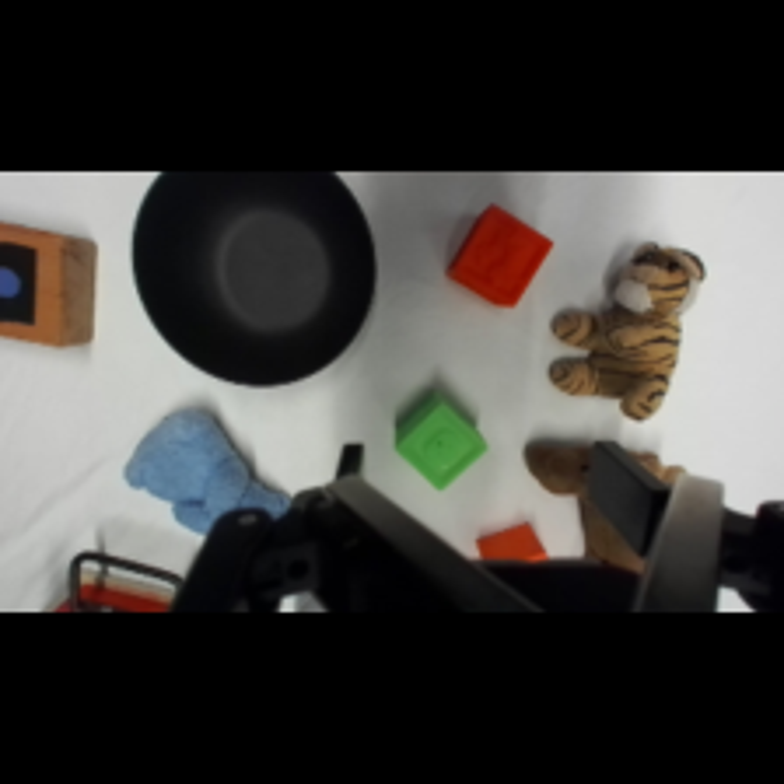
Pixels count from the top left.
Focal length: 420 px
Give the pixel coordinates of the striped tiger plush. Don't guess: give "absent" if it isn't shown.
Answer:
(621, 337)
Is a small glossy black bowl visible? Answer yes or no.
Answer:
Yes
